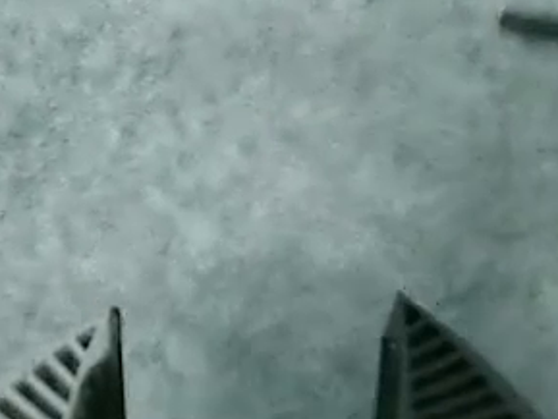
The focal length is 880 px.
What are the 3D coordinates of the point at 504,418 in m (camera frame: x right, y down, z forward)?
(0.025, 0.023, 0.102)

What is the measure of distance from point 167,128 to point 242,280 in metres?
0.034

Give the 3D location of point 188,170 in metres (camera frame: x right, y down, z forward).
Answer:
(-0.018, -0.007, 0.170)

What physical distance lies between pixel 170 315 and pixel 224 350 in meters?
0.012

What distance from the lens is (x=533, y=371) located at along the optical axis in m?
0.169

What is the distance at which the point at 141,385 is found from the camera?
0.159m

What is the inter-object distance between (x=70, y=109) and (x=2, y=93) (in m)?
0.014

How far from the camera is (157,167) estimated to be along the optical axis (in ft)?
0.557

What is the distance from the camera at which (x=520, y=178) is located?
0.174 metres

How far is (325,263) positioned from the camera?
16.8 cm

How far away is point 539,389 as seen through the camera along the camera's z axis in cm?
16.9

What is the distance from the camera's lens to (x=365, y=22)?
0.177 metres

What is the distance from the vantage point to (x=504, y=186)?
0.571 ft

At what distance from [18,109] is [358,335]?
0.079 metres

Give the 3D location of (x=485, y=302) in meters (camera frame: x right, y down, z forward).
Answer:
(0.039, 0.017, 0.170)

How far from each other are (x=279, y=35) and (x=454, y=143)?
4.1 cm

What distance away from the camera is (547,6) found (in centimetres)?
18.0
